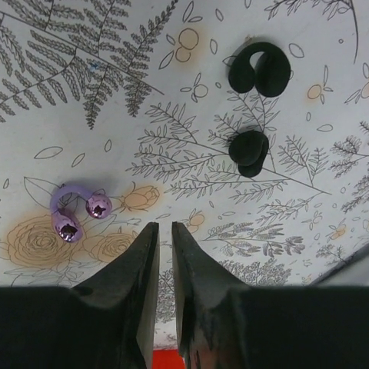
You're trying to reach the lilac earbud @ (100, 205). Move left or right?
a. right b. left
b. left
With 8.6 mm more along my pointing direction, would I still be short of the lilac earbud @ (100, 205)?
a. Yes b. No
a. Yes
